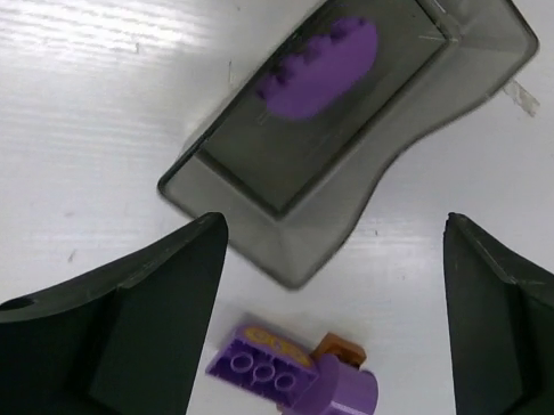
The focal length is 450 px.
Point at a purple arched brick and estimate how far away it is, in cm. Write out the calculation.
Position in the image: (310, 79)
Edges: (269, 110), (375, 28)
Span in the image = sqrt((375 - 269)^2 + (110 - 28)^2) = 134 px
Physical span: about 6.1 cm
Depth = focal length * physical span / span in the image = 450 * 6.1 / 134 = 20.5 cm
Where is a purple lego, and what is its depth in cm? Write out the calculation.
Position in the image: (260, 361)
Edges: (254, 392), (278, 337)
Span in the image = sqrt((278 - 254)^2 + (392 - 337)^2) = 60 px
Physical span: about 3.6 cm
Depth = focal length * physical span / span in the image = 450 * 3.6 / 60 = 27.0 cm
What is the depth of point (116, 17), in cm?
21.2
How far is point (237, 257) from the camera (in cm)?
26.6
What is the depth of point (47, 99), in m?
0.22
